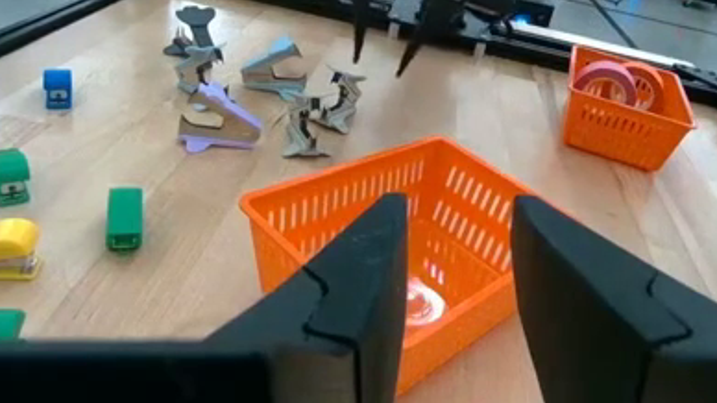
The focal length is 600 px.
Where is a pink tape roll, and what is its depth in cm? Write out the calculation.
Position in the image: (607, 69)
Edge pixels: (581, 72), (636, 88)
Span in the image = sqrt((636 - 581)**2 + (88 - 72)**2) = 57 px
Physical span ~ 5.6 cm
Distance from the camera = focal length * physical span / span in the image = 600 * 5.6 / 57 = 58.9 cm
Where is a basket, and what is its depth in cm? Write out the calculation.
Position in the image: (619, 132)
Edge pixels: (569, 95), (689, 130)
Span in the image = sqrt((689 - 569)**2 + (130 - 95)**2) = 125 px
Physical span ~ 10.4 cm
Distance from the camera = focal length * physical span / span in the image = 600 * 10.4 / 125 = 49.9 cm
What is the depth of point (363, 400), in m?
0.062
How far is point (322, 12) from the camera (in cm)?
73.3
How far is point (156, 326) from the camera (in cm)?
27.6
